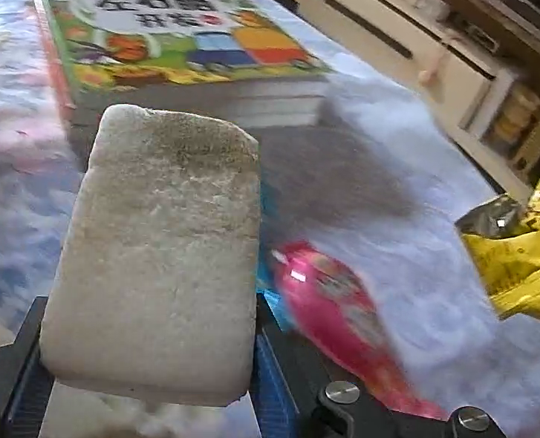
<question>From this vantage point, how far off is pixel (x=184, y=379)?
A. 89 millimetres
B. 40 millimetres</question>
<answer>A. 89 millimetres</answer>
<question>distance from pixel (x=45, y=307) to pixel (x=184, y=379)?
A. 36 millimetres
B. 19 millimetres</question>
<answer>A. 36 millimetres</answer>
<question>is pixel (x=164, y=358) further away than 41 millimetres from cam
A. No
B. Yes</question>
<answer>B. Yes</answer>
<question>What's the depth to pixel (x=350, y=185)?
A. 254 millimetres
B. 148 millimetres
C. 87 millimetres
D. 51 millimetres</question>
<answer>A. 254 millimetres</answer>
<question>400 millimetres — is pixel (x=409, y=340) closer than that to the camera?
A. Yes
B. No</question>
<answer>A. Yes</answer>
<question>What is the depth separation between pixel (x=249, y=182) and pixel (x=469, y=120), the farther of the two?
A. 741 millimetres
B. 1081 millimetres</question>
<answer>B. 1081 millimetres</answer>
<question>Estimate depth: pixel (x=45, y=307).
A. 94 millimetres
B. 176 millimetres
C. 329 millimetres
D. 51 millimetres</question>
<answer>A. 94 millimetres</answer>
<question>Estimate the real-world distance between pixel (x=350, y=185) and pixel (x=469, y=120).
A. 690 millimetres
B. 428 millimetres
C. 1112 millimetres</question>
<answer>C. 1112 millimetres</answer>
